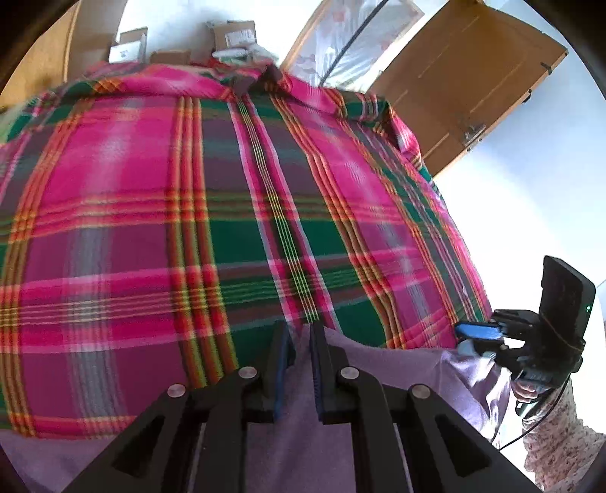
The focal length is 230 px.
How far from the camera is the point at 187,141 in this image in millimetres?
172

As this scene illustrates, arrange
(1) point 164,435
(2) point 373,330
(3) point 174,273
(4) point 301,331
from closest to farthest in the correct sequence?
(1) point 164,435 → (3) point 174,273 → (4) point 301,331 → (2) point 373,330

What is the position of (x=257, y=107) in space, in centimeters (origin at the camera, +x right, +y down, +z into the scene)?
(-5.8, -21.4, 25.7)

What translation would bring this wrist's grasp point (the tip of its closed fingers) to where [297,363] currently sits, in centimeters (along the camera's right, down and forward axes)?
(-0.2, 2.4, 0.2)

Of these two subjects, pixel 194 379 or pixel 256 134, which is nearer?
pixel 194 379

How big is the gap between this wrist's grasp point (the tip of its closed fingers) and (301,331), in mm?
17

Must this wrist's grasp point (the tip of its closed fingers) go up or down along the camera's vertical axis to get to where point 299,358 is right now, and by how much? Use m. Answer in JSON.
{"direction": "down", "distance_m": 0.022}

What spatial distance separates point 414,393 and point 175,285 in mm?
129

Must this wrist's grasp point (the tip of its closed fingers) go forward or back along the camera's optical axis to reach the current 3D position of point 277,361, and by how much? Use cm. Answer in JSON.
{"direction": "back", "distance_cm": 4.4}

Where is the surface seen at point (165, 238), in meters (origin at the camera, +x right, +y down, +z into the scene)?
(-0.086, -0.018, 0.129)

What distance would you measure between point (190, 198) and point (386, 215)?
21.8 centimetres

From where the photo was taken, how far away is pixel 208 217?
0.15 metres

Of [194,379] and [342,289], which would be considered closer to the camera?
[194,379]

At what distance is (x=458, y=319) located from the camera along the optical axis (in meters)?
0.25

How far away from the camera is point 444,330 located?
22.4 cm

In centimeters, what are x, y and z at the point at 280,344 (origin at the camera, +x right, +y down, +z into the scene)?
(-0.9, 3.5, 10.0)

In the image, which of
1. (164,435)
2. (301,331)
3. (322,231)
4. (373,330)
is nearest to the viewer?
(164,435)

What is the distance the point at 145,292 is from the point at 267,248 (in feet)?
0.29

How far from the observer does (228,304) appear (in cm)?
13.3

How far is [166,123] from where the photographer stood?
0.17 metres

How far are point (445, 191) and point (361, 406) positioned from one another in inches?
63.65

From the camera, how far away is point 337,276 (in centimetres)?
18.1

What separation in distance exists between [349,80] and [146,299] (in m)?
1.99

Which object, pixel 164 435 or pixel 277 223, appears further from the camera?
pixel 277 223

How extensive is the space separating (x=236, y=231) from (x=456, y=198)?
1.53m

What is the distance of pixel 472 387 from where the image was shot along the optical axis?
6.99 inches

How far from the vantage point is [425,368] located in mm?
151
